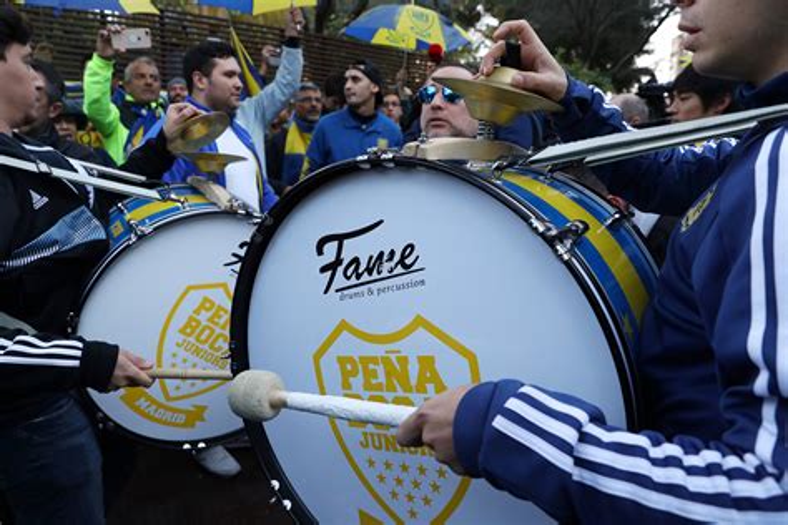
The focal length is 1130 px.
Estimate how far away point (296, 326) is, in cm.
194.7
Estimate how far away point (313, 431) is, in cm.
196.8
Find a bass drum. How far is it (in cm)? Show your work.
Pixel: (167, 313)
Edge pixels: (167, 446), (173, 186)
Span in the image = √((173 - 167)² + (446 - 186)²) = 260 px
Real span ≈ 55.3 cm
Depth = focal length · real span / span in the image = 1130 · 55.3 / 260 = 240.3 cm
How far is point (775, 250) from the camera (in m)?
1.32
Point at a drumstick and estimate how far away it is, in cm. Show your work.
Pixel: (275, 399)
Edge pixels: (228, 392), (414, 411)
Span in the image = √((414 - 228)² + (411 - 392)²) = 187 px
Real span ≈ 27.5 cm
Depth = focal length · real span / span in the image = 1130 · 27.5 / 187 = 166.2 cm
